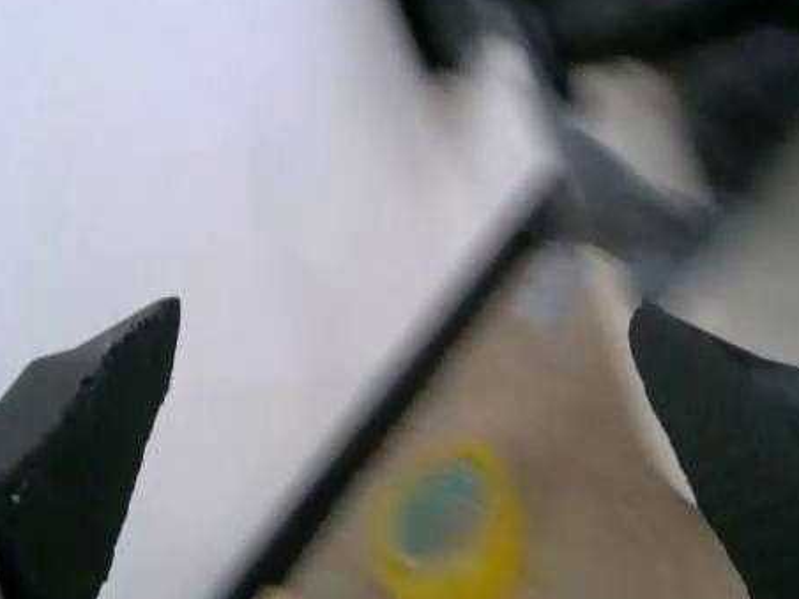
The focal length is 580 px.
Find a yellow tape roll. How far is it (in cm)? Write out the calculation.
Position in the image: (448, 527)
Endpoints: (381, 576), (519, 508)
Apparent size = sqrt((519 - 381)^2 + (576 - 508)^2) = 154 px
Real size ≈ 11.7 cm
Depth = focal length * real size / apparent size = 580 * 11.7 / 154 = 44.1 cm
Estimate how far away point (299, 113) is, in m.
0.520
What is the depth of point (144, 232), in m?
0.451
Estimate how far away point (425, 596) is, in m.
0.431
